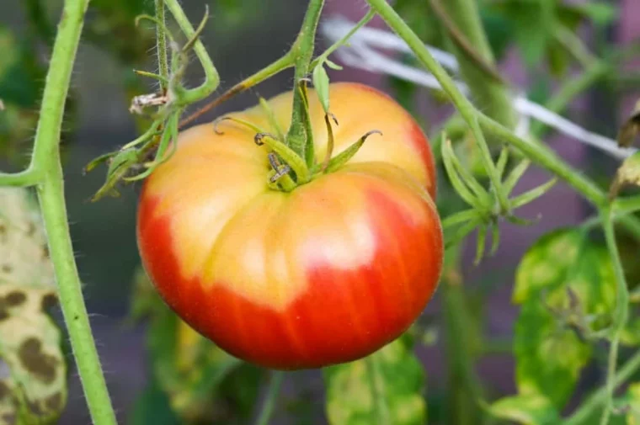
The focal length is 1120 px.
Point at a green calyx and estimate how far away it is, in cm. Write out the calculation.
Position in the image: (289, 159)
Opposite edges: (215, 130), (346, 162)
Size in the image = sqrt((346 - 215)**2 + (162 - 130)**2) = 135 px
Actual size ~ 3.7 cm
Depth = focal length * actual size / size in the image = 1120 * 3.7 / 135 = 30.7 cm
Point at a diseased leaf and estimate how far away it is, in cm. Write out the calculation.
Position in the image: (559, 311)
Opposite edges: (544, 395), (576, 231)
Size in the image = sqrt((576 - 544)**2 + (395 - 231)**2) = 167 px
Actual size ~ 6.3 cm
Depth = focal length * actual size / size in the image = 1120 * 6.3 / 167 = 42.3 cm
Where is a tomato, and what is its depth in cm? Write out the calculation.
Position in the image: (296, 237)
Opposite edges: (142, 260), (435, 215)
Size in the image = sqrt((435 - 142)**2 + (260 - 215)**2) = 296 px
Actual size ~ 8.0 cm
Depth = focal length * actual size / size in the image = 1120 * 8.0 / 296 = 30.3 cm
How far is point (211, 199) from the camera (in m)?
0.30
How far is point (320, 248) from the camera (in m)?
0.29
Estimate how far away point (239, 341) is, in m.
0.30
